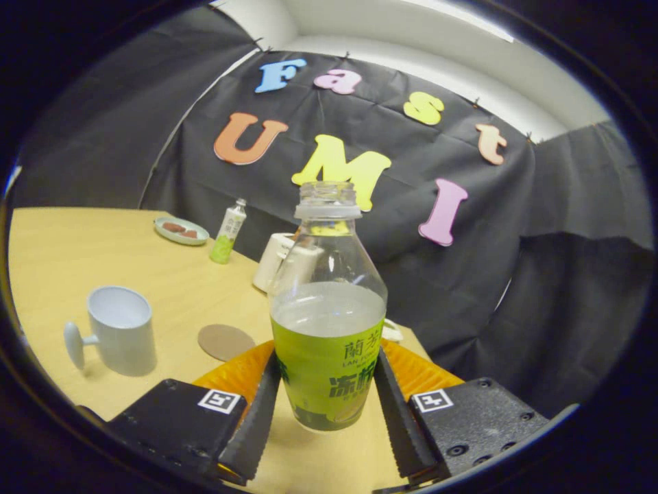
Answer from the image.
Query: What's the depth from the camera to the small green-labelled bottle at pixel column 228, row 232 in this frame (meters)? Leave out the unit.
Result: 0.605
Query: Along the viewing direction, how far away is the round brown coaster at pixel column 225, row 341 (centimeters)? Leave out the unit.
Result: 29.6
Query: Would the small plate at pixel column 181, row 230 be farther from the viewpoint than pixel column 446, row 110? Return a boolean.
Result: False
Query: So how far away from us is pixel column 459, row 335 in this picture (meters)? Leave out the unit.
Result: 0.720
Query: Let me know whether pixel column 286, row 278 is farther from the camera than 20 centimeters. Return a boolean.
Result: False
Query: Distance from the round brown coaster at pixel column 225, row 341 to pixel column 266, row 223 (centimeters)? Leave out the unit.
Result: 61.2
